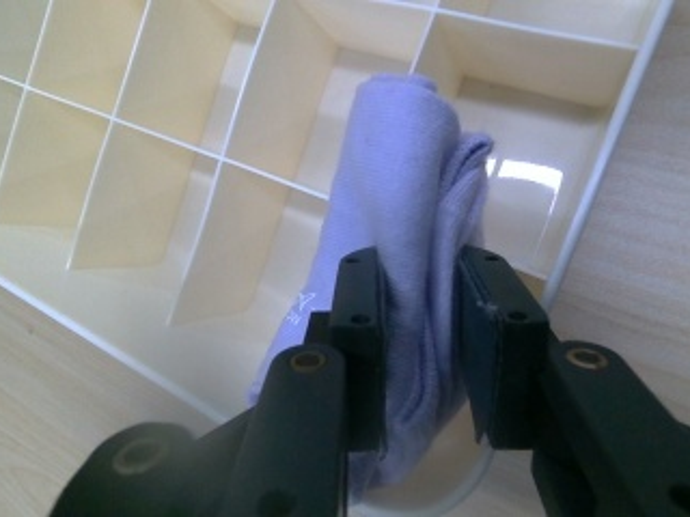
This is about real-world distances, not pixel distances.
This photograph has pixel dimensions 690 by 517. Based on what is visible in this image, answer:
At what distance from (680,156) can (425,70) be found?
0.091m

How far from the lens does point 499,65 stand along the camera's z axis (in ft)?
0.516

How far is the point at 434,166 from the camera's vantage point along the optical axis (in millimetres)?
97

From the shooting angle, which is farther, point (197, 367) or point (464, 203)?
point (197, 367)

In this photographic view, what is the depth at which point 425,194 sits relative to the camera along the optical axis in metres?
0.095

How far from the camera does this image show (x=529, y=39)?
0.130 meters

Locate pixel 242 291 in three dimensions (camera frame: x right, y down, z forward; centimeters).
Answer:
(-4.4, 1.4, 20.6)

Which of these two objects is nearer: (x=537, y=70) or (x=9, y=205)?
(x=537, y=70)

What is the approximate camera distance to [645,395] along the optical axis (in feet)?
0.189

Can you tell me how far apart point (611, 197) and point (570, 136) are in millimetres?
26

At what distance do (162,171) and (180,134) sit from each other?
0.019 metres

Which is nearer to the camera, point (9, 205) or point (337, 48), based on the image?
point (337, 48)

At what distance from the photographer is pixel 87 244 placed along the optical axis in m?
0.199

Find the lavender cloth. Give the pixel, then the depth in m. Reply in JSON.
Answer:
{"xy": [406, 203], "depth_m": 0.095}

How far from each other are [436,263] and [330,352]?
3.7 centimetres

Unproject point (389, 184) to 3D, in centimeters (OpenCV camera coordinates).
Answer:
(0.9, -1.5, 9.6)

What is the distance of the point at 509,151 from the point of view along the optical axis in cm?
17.1

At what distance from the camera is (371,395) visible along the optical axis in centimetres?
7.5
